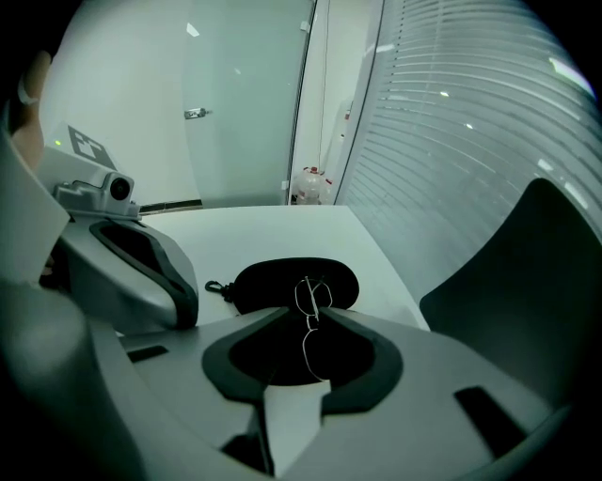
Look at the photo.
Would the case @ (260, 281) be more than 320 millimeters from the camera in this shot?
no
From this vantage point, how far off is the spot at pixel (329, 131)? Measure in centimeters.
Estimated at 120.7 centimeters.
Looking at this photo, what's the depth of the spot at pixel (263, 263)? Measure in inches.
I'd say 7.0 inches.
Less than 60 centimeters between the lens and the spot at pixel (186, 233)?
yes
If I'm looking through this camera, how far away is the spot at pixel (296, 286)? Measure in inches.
Looks like 7.0 inches.
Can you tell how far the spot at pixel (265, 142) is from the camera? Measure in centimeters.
Maybe 99.0 centimeters.
